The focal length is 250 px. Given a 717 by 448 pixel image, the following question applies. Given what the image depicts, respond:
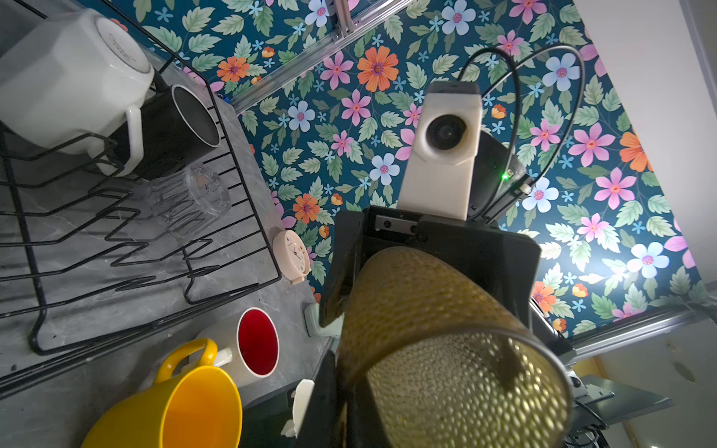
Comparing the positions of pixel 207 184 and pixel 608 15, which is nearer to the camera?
pixel 207 184

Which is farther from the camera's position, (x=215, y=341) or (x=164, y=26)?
(x=164, y=26)

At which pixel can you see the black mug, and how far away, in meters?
(182,120), 0.292 meters

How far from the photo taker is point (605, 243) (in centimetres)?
66.6

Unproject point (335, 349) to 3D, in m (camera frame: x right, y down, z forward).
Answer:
(-0.026, 0.329, 0.720)

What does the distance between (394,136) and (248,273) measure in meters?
0.54

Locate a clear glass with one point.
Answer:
[189, 202]

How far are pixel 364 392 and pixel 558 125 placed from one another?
87.5 cm

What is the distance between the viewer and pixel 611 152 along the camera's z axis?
65.0cm

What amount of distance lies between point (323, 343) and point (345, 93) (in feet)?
2.24

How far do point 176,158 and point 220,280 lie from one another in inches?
7.67

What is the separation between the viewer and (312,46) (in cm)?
73.2

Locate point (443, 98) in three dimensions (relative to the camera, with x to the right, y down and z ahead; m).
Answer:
(0.057, -0.069, 0.142)

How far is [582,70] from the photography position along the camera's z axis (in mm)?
523

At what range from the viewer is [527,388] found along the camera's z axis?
0.09 metres

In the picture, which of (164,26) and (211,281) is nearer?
(211,281)

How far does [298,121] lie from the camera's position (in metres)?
0.79

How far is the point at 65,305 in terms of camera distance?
0.23 m

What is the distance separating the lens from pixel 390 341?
0.07 m
